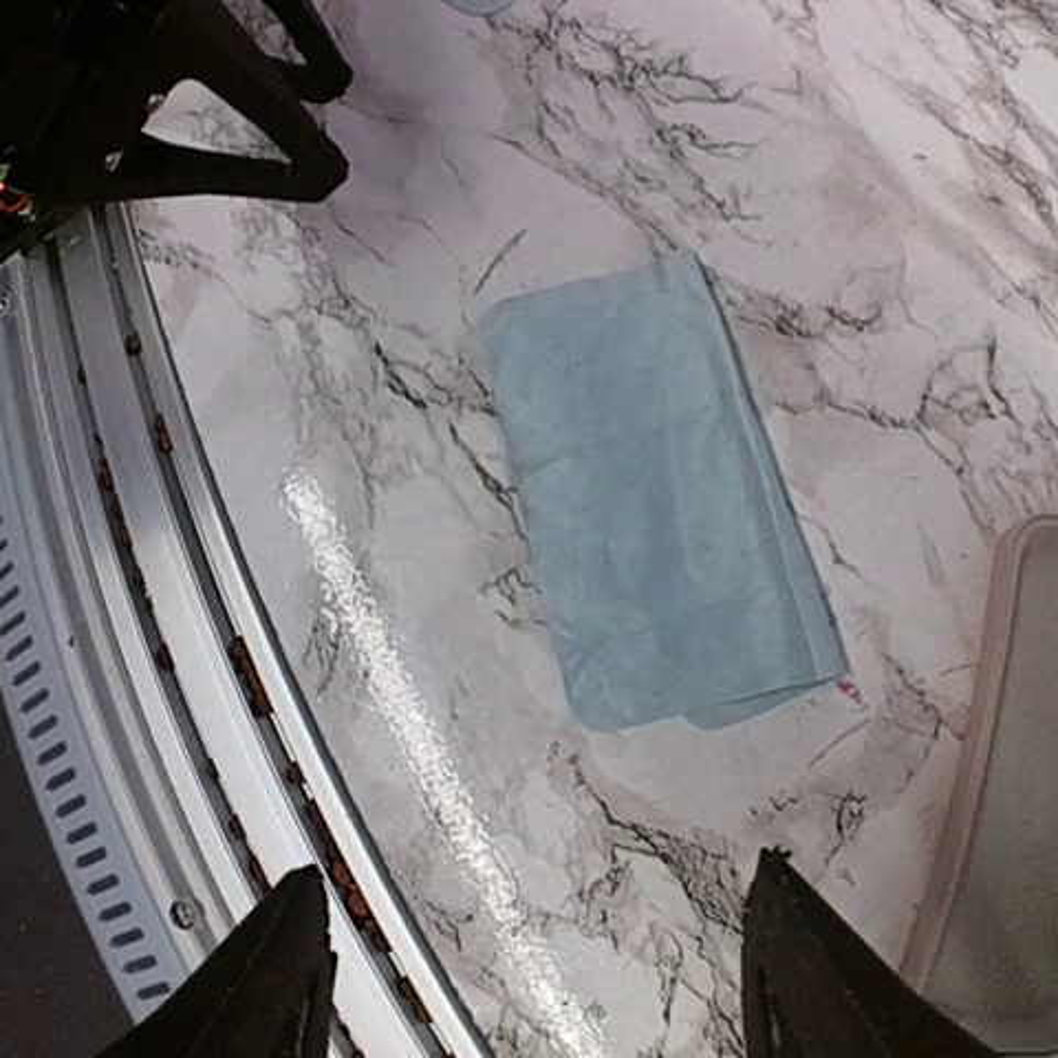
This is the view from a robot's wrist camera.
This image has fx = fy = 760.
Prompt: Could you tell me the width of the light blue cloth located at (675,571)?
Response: 7.6 centimetres

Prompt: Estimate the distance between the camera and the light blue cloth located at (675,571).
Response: 21.4 centimetres

